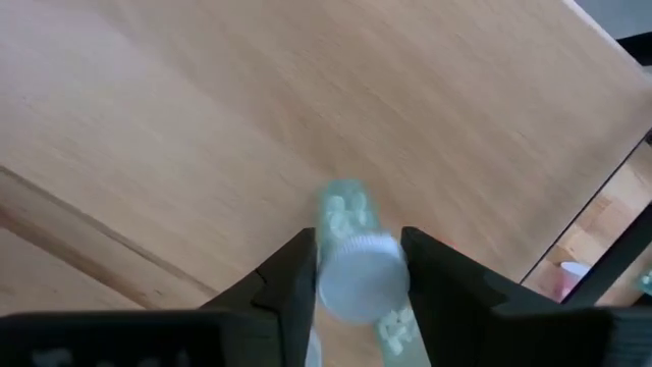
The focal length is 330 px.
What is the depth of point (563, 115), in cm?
14.6
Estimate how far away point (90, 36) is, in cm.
13.0
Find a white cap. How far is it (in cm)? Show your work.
Position in the image: (363, 280)
Opposite edges: (317, 286), (407, 273)
Span in the image = √((407 − 317)² + (286 − 273)²) = 91 px
Actual span ≈ 2.4 cm
Depth = focal length × actual span / span in the image = 330 × 2.4 / 91 = 8.7 cm
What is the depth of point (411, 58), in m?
0.138
